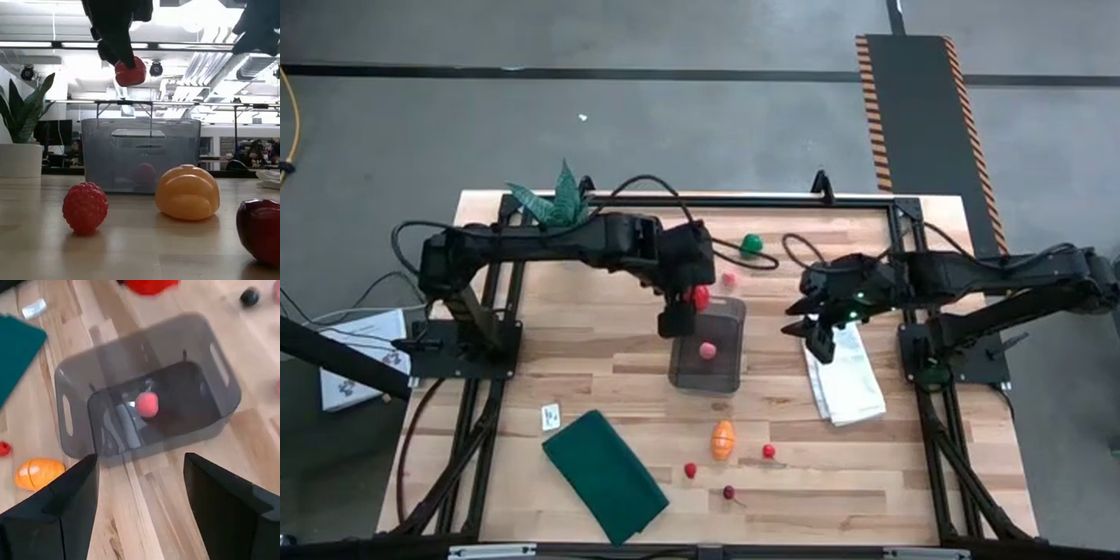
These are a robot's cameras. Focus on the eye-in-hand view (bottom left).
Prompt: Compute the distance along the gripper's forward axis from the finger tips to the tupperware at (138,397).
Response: 9.3 inches

